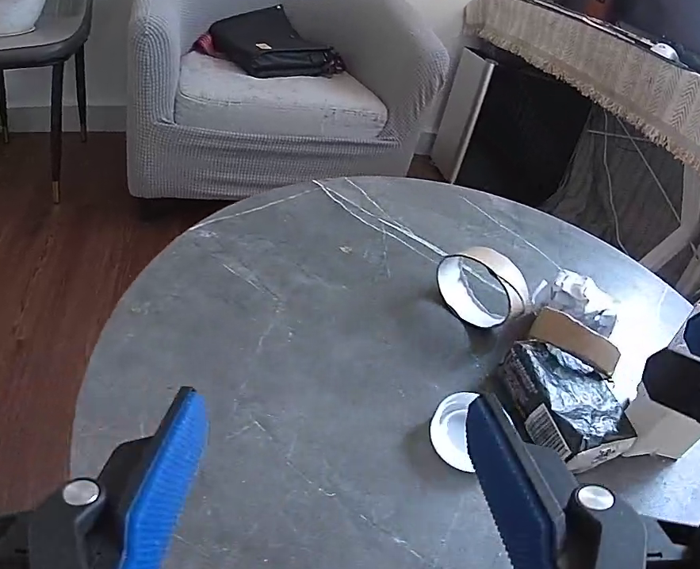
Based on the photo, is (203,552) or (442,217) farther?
(442,217)

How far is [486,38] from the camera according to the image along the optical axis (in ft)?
4.86

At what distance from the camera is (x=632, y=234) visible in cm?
142.7

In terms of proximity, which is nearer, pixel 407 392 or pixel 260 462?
pixel 260 462

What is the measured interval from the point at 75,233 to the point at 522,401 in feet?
3.69

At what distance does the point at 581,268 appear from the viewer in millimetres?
379

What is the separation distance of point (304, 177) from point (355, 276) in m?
0.84

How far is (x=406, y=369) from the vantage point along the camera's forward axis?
0.25m

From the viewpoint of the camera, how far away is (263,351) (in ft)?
0.78

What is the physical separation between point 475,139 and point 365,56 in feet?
1.83

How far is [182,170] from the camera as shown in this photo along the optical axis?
100.7cm

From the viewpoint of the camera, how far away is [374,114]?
3.496 ft

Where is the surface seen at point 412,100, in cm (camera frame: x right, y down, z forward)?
(14.5, -41.8, 105.1)

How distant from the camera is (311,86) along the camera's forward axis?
1.06m

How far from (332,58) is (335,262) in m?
1.03

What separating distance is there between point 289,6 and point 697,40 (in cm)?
126.5

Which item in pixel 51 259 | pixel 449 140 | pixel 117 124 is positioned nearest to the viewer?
pixel 51 259

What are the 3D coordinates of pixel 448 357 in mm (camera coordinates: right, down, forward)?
(54, 40, 263)

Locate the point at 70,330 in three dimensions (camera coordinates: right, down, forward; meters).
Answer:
(-0.541, 0.092, 0.832)

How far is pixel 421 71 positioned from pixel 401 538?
1.01 m

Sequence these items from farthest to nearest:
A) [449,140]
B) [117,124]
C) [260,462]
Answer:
[449,140] → [117,124] → [260,462]

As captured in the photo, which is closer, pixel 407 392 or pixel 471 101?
pixel 407 392

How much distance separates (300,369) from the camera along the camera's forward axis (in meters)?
0.23
